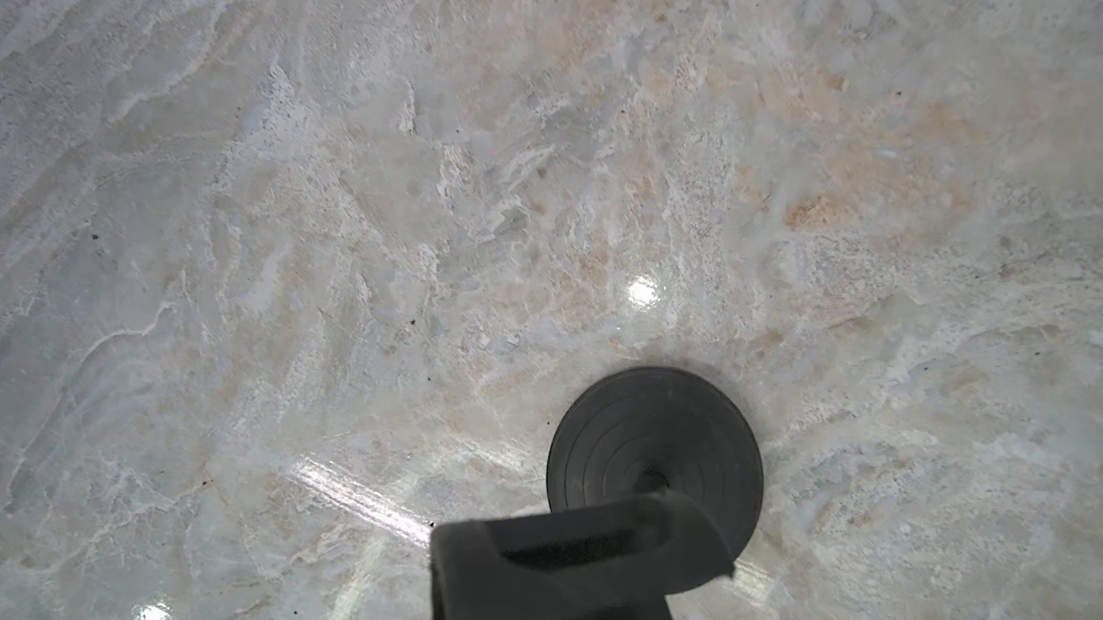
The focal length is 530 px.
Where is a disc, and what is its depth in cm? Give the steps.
Position in the image: (651, 430)
Endpoints: (559, 425), (762, 477)
Span in pixels = √((762 - 559)² + (477 - 425)²) = 210 px
Actual span ≈ 10.9 cm
Depth = focal length × actual span / span in pixels = 530 × 10.9 / 210 = 27.5 cm
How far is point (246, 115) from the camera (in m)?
0.30
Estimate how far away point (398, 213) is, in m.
0.30
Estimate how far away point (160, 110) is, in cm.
30.4
